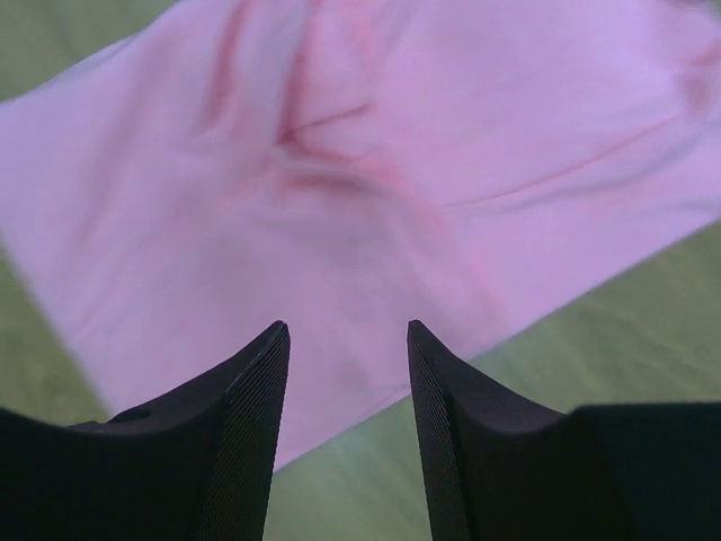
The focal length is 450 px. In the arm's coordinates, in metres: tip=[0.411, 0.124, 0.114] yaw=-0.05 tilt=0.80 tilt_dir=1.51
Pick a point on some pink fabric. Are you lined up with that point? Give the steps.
Pink fabric: pixel (346, 169)
Spot straight below the gripper: (350, 297)
Error right in the image ~ -0.002 m
Error up in the image ~ 0.067 m
Image right, in the arm's axes = (cos(yaw), sin(yaw)) = (cos(-0.05), sin(-0.05)) = (0.999, -0.050)
Image up, in the arm's axes = (-sin(yaw), cos(yaw)) = (0.050, 0.999)
Move = error right * image right + error up * image up = -0.002 * (0.999, -0.050) + 0.067 * (0.050, 0.999) = (0.001, 0.067) m
New position = tip + move = (0.411, 0.124) + (0.001, 0.067) = (0.412, 0.191) m
Distance to move = sqrt(0.001**2 + 0.067**2) = 0.067 m
Lined up (within 0.02 m)? 0.067 >= 0.02, so no
